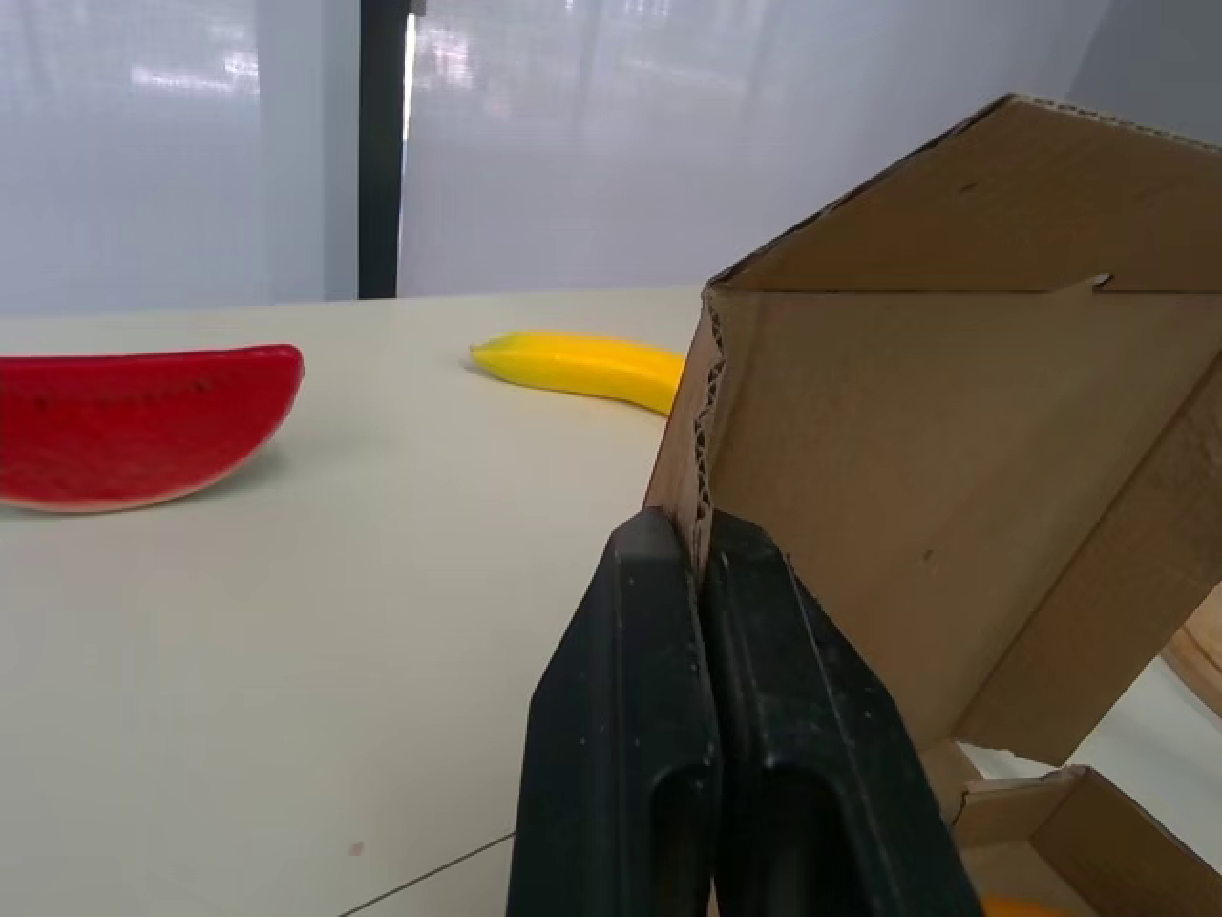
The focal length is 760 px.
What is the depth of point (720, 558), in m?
0.07
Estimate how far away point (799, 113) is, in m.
0.83
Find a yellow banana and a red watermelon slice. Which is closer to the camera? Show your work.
Yellow banana: pixel (575, 363), depth: about 45.7 cm
Red watermelon slice: pixel (132, 421), depth: about 28.8 cm
Comparison: 28.8 < 45.7
Closer: red watermelon slice
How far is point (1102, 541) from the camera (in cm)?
23.2
